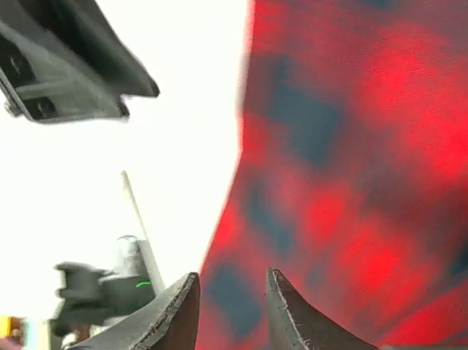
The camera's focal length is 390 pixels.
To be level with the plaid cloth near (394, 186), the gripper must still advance 61 millimeters.
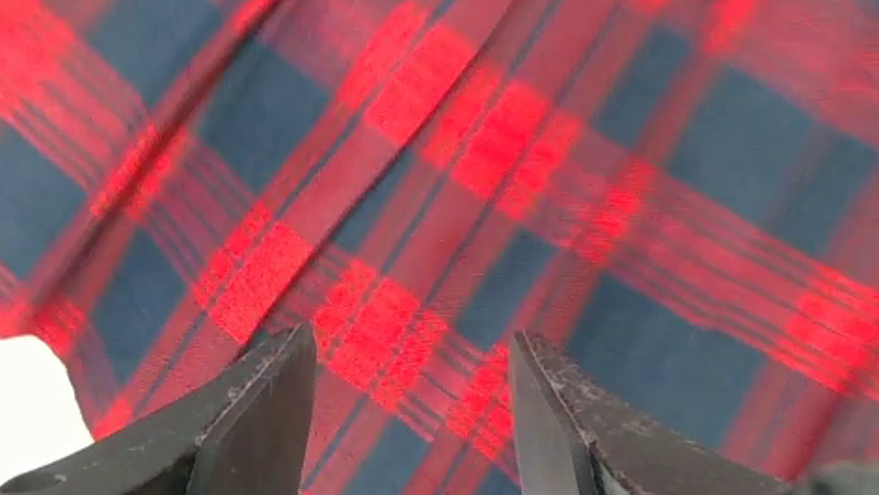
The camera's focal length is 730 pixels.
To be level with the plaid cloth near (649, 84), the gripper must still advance 113 millimeters.
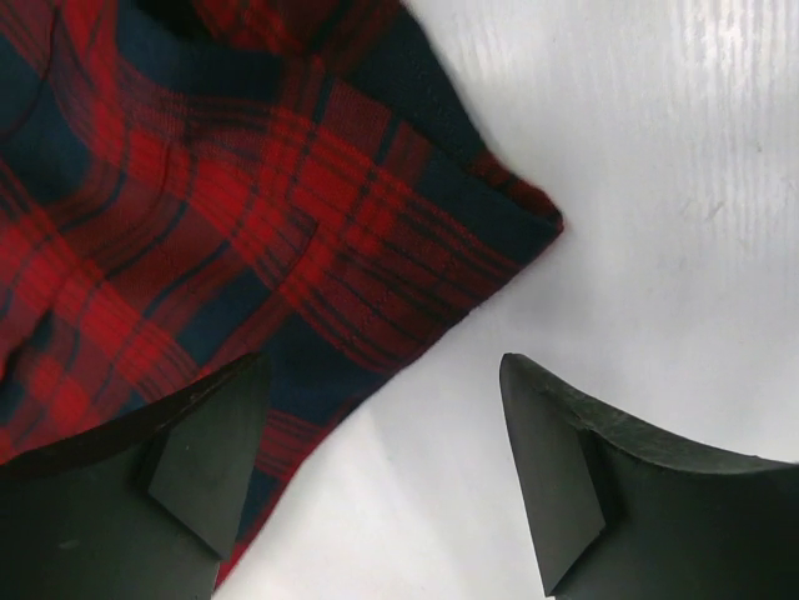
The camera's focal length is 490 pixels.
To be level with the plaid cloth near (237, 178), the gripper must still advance 43 millimeters.
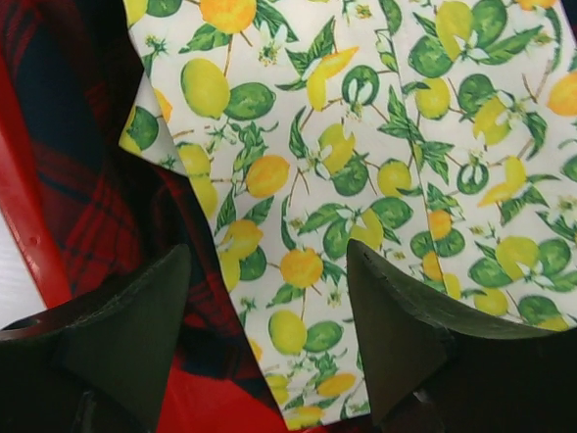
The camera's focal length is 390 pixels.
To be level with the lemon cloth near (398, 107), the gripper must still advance 82 millimeters.
